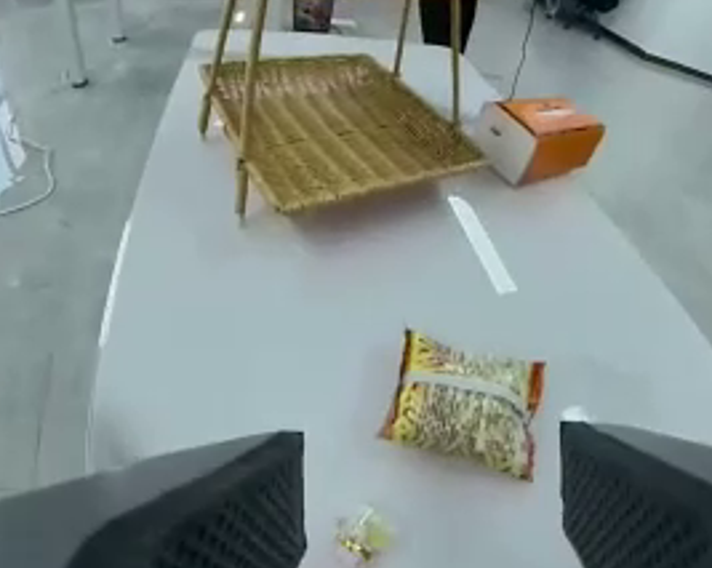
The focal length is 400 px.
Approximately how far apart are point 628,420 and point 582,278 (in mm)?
142

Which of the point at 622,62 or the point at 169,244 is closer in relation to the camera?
the point at 169,244

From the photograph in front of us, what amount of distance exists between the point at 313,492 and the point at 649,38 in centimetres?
472.2

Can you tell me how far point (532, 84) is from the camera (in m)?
1.911

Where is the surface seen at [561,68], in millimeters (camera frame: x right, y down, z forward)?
(1375, -1480, 2254)

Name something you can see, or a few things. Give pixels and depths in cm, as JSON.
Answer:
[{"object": "snack packet", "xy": [465, 409], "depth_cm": 21.9}, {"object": "tiny sweet", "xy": [364, 534], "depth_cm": 19.0}, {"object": "basket", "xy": [348, 129], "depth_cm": 42.0}]

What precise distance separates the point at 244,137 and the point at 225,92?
0.500ft

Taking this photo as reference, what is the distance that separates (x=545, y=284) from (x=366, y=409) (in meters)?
0.198

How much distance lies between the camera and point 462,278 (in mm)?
326

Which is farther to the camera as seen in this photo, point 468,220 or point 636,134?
point 636,134

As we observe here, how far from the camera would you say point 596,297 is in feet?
1.074

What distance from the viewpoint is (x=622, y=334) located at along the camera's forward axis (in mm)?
301

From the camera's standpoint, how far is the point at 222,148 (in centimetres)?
40.2

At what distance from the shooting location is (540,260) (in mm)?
351

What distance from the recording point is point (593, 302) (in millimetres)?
322

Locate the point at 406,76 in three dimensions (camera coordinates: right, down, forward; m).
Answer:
(0.073, -0.332, 0.584)

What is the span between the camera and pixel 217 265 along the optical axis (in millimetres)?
309

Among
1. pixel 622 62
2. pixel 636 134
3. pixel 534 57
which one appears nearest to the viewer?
pixel 636 134
